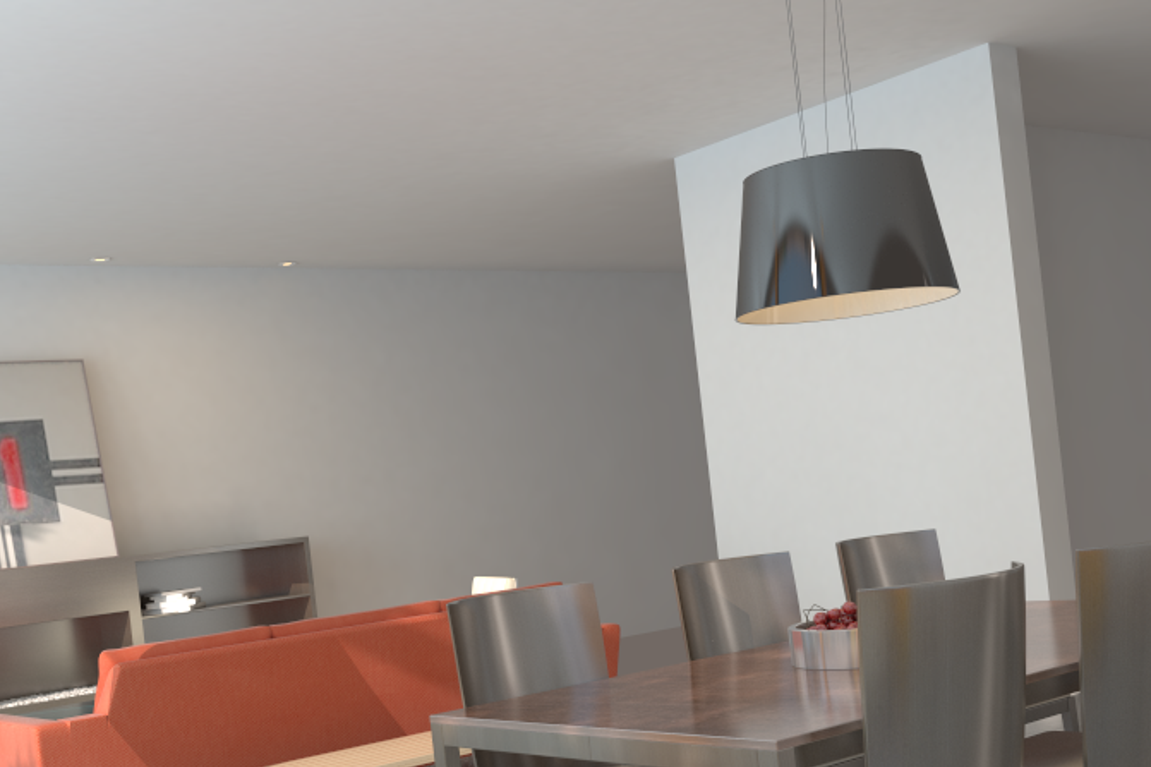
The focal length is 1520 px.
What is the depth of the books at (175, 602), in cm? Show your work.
Opposite edges: (147, 603), (199, 603)
Physical size ≈ 34.2 cm
Size in pixels = 199 - 147 = 52 px
Distance = focal length × physical size / size in pixels = 1520 × 34.2 / 52 = 999.7 cm
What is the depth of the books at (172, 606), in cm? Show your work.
Opposite edges: (142, 607), (202, 603)
Physical size ≈ 40.0 cm
Size in pixels = √((202 - 142)² + (607 - 603)²) = 60 px
Distance = focal length × physical size / size in pixels = 1520 × 40.0 / 60 = 1013.3 cm
